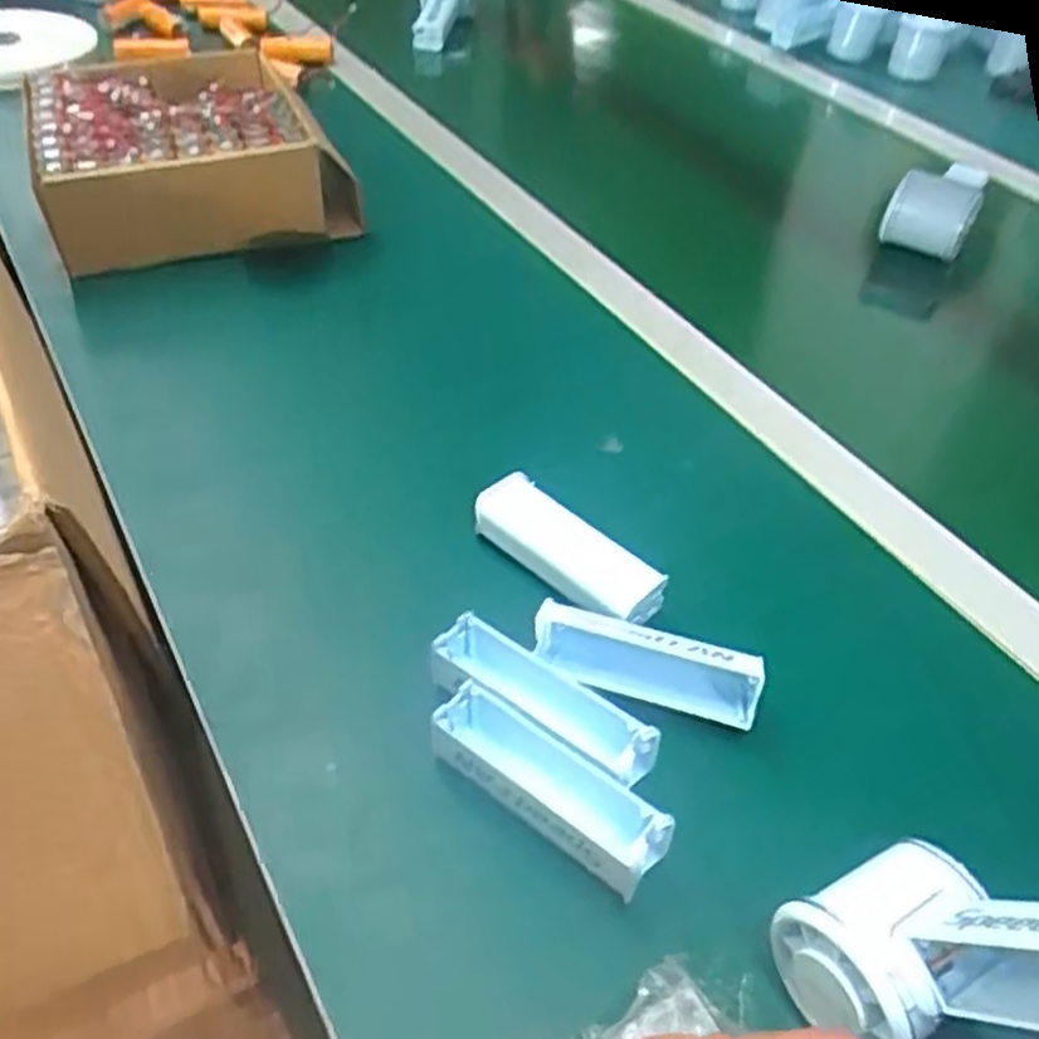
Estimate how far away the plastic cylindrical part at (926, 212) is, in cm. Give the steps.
Edge pixels: (956, 162), (923, 255)
True size ≈ 7.4 cm
Size in pixels = √((956 - 923)² + (255 - 162)²) = 99 px
Focal length ≈ 930 px
Distance from the camera = focal length · true size / size in pixels = 930 · 7.4 / 99 = 69.5 cm
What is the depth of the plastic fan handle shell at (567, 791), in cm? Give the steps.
Edge pixels: (444, 703), (655, 864)
True size ≈ 10.6 cm
Size in pixels = √((655 - 444)² + (864 - 703)²) = 265 px
Distance from the camera = focal length · true size / size in pixels = 930 · 10.6 / 265 = 37.2 cm
